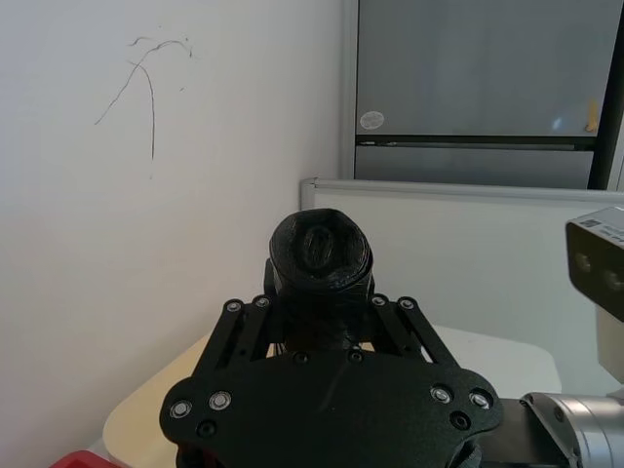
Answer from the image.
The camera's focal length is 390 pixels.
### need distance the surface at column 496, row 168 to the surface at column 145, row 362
1010 millimetres.

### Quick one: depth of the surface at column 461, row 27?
1027 millimetres.

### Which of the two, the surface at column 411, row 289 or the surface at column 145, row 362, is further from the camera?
The surface at column 411, row 289.

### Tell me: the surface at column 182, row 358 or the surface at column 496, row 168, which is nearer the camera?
The surface at column 182, row 358.

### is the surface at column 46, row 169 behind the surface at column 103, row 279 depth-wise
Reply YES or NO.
NO.

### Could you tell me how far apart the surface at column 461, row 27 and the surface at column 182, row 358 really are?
1062 millimetres.

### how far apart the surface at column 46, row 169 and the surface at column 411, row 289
689 millimetres.

